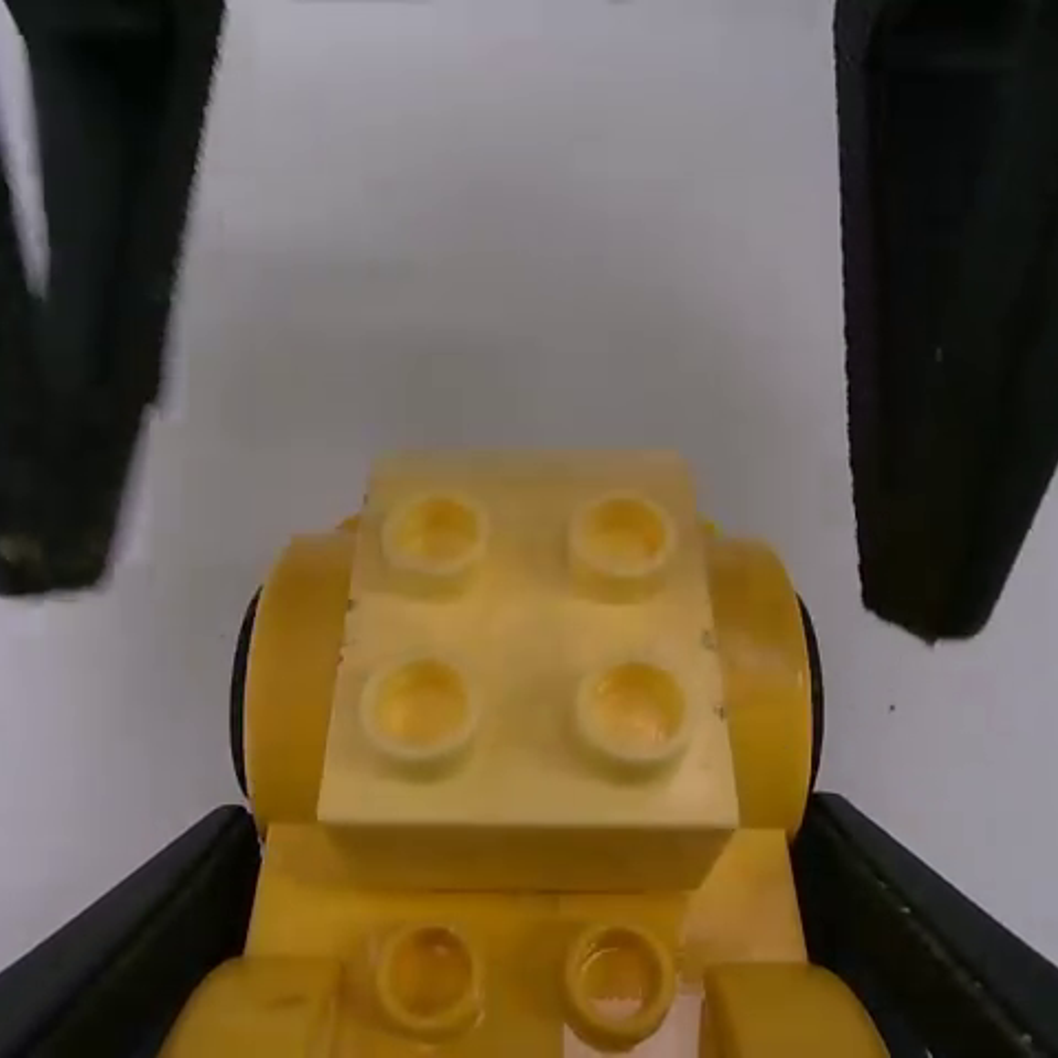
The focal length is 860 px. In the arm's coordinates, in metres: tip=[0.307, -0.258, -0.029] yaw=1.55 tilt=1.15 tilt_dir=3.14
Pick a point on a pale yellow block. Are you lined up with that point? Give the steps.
Pale yellow block: pixel (525, 695)
Going straight down, the gripper lands at: (525, 849)
Gap right in the picture ≈ 0.001 m
Gap up in the picture ≈ -0.001 m
Picture right, in the arm's axes = (cos(yaw), sin(yaw)) = (cos(1.55), sin(1.55)) = (0.021, 1.000)
Picture up, in the arm's axes = (-sin(yaw), cos(yaw)) = (-1.000, 0.021)
Move = gap right × picture right + gap up × picture up = 0.001 × (0.021, 1.000) + (-0.001) × (-1.000, 0.021) = (0.001, 0.001) m
New position = tip + move = (0.307, -0.258) + (0.001, 0.001) = (0.308, -0.257) m
Distance to move = √(0.001² + 0.001²) = 0.001 m
Lined up (within 0.02 m)? 0.001 < 0.02, so yes
